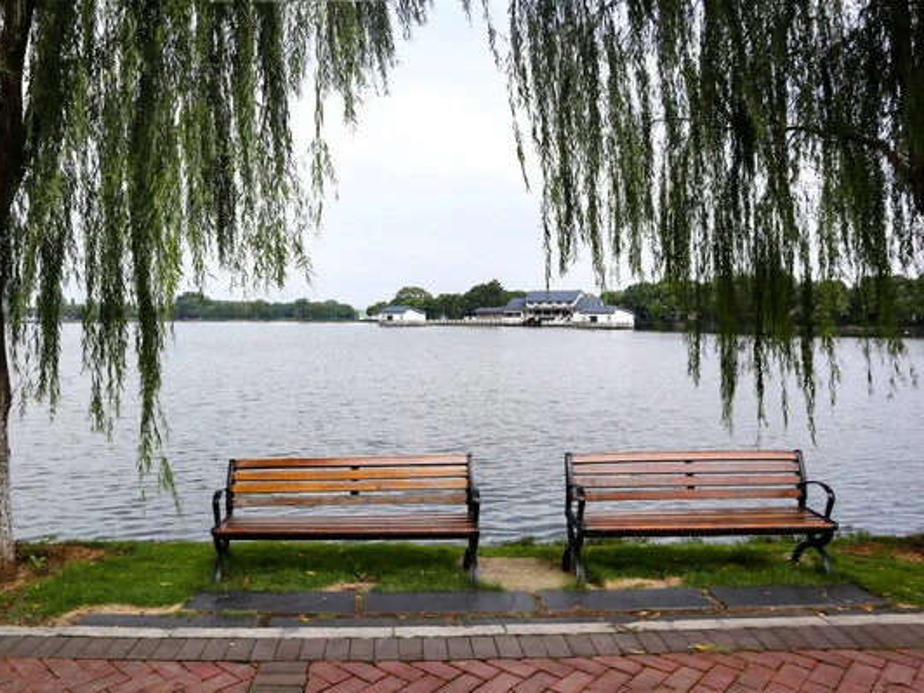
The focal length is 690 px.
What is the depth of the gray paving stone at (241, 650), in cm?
378.1
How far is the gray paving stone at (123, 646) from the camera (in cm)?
380.7
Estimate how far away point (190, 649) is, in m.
3.787
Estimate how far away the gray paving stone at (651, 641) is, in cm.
383.9
